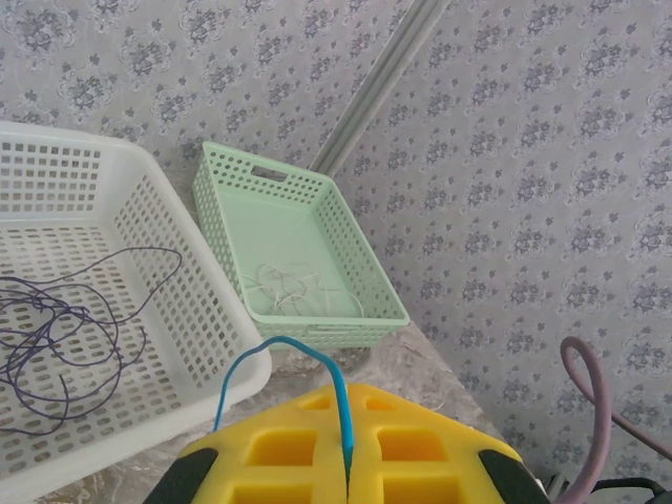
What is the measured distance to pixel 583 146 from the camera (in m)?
0.616

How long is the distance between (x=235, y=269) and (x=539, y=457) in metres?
0.603

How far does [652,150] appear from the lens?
0.564 m

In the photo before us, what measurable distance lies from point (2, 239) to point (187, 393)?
0.252 meters

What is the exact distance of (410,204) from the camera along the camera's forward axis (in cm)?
81.6

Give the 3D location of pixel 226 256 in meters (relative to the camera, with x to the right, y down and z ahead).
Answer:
(-0.141, 0.005, 0.505)

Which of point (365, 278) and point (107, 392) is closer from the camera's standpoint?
point (107, 392)

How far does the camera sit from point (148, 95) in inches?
22.74

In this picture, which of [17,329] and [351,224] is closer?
[17,329]

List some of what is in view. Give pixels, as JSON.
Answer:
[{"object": "blue cable", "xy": [281, 340]}, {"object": "pale thin wire", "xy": [289, 288]}]

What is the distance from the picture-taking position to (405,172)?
2.674 ft

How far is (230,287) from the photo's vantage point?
1.354 ft

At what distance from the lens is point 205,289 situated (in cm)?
42.2

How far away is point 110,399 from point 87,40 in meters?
0.411

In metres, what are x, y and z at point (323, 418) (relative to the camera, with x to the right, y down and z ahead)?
(-0.003, 0.030, 0.074)

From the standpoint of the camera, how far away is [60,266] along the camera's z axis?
0.440m

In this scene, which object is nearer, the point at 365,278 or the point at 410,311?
the point at 365,278

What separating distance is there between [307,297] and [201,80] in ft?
1.185
